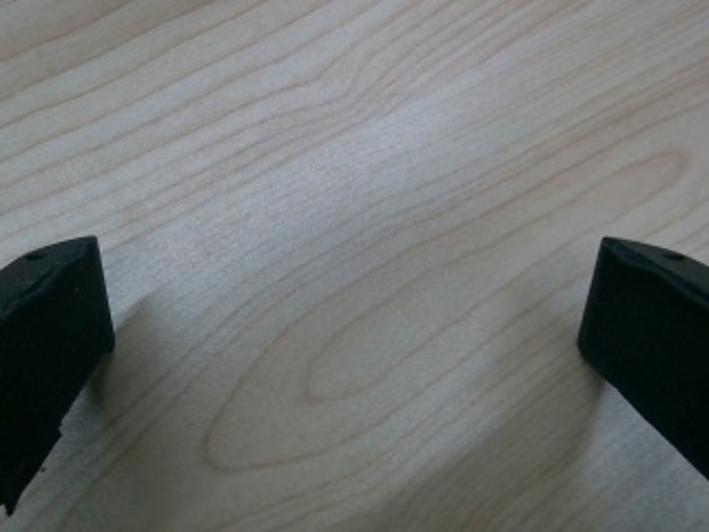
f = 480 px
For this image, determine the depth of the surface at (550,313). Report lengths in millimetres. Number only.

101

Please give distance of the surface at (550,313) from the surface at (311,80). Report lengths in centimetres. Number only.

7.7

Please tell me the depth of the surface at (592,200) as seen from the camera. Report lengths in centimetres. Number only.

11.3

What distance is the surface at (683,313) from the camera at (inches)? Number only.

2.8

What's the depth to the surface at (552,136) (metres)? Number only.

0.119

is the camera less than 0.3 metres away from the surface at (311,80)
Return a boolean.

true

